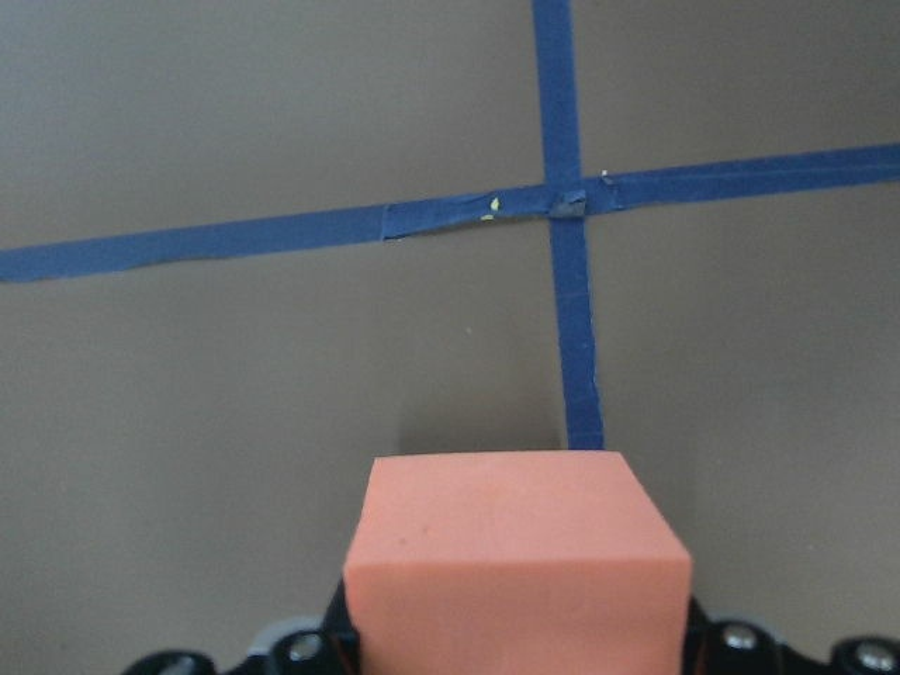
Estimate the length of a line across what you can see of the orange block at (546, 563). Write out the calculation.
Physical size: about 6.0 cm
Opposite edges: (346, 563), (689, 563)
Apparent size = 689 - 346 = 343 px
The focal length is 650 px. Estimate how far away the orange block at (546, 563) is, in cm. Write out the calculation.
Depth = focal length * physical size / apparent size = 650 * 6.0 / 343 = 11.4 cm
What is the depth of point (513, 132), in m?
0.18
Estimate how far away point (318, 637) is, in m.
0.11
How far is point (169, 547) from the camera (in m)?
0.19
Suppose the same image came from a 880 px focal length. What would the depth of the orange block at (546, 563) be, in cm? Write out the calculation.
Depth = focal length * physical size / apparent size = 880 * 6.0 / 343 = 15.4 cm
